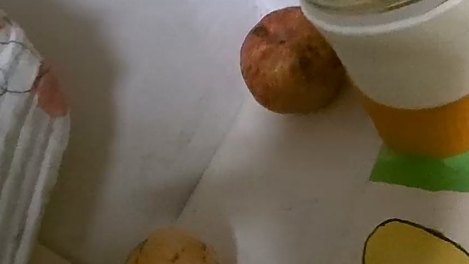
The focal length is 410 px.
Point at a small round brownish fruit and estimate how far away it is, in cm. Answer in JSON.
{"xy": [291, 69], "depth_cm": 21.5}
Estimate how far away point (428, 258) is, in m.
0.161
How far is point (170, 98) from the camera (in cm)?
24.9
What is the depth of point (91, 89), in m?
0.214
